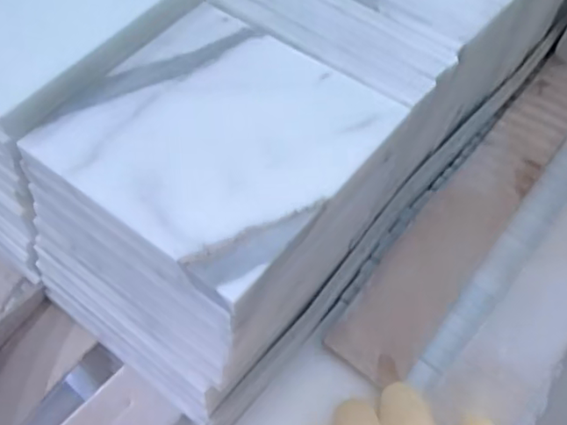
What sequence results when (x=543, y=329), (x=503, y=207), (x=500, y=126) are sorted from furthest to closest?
(x=500, y=126) → (x=503, y=207) → (x=543, y=329)

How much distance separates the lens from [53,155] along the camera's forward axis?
0.206 metres

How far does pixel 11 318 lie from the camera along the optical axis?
0.271 m

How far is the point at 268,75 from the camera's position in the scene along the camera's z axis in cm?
23.3

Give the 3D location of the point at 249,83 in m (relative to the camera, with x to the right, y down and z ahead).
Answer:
(-0.013, -0.048, 0.230)

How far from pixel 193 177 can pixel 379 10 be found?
117mm

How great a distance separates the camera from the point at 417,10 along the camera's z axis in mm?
264

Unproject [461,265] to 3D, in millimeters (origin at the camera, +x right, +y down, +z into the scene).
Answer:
(87, 26, 304)

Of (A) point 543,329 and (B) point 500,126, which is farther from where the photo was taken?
(B) point 500,126

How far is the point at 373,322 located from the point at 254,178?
4.34 inches

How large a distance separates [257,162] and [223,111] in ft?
0.087

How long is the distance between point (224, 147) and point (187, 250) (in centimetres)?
4.2

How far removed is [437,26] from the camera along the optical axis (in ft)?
0.848

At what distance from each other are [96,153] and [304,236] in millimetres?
77

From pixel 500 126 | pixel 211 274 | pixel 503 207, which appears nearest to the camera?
pixel 211 274

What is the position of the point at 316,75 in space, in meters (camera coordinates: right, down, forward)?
(0.012, -0.051, 0.233)

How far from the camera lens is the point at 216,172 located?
0.667ft

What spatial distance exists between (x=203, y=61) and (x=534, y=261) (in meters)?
0.190

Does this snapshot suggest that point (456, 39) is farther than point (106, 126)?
Yes

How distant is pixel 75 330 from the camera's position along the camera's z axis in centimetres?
27.5

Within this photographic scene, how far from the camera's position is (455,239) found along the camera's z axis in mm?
308

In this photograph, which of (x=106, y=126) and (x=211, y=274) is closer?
(x=211, y=274)

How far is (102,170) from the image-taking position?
0.662ft
